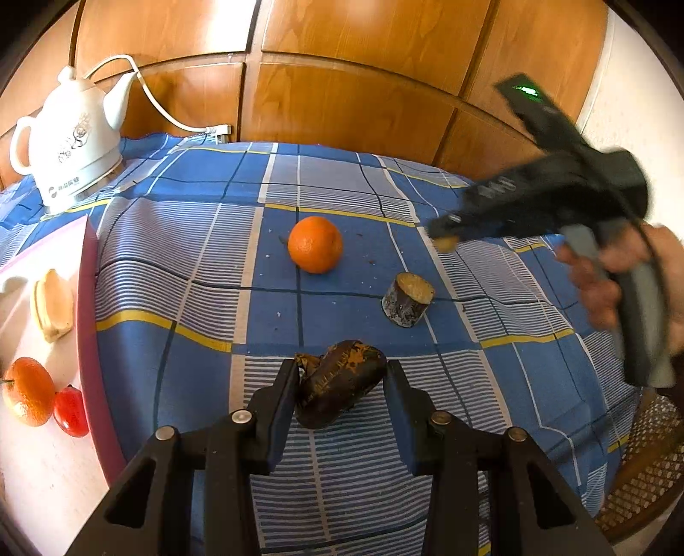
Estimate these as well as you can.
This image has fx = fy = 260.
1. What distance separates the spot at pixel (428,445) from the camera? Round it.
0.07 meters.
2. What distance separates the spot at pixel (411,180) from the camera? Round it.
0.38 meters.
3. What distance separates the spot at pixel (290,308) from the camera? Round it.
0.17 meters.
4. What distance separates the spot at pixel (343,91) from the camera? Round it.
0.34 meters.
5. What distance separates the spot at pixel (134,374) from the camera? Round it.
0.10 meters.
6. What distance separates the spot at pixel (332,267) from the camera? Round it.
0.20 meters.
